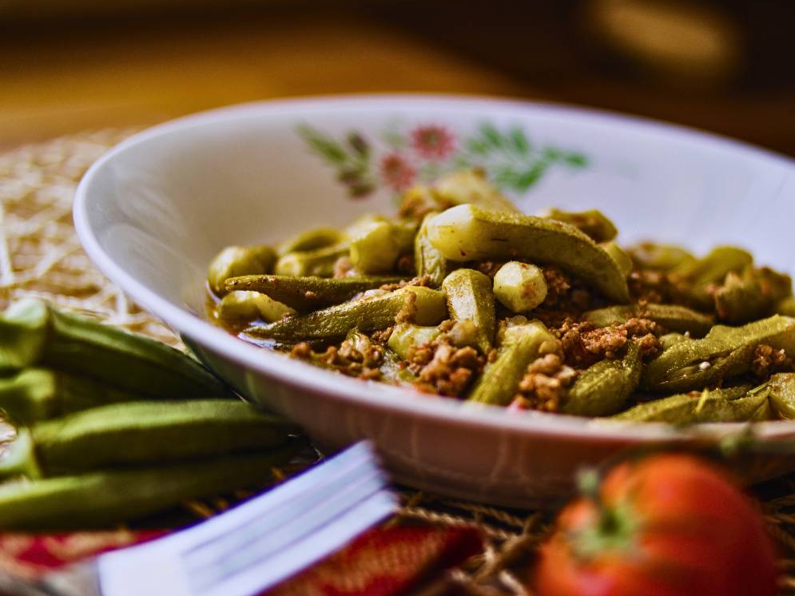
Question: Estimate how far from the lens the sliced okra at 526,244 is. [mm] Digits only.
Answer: 311

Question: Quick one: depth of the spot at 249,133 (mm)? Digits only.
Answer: 385

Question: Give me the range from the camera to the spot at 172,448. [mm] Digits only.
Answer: 261

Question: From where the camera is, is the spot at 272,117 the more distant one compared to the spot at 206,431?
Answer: yes

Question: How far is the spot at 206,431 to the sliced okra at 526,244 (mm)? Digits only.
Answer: 89

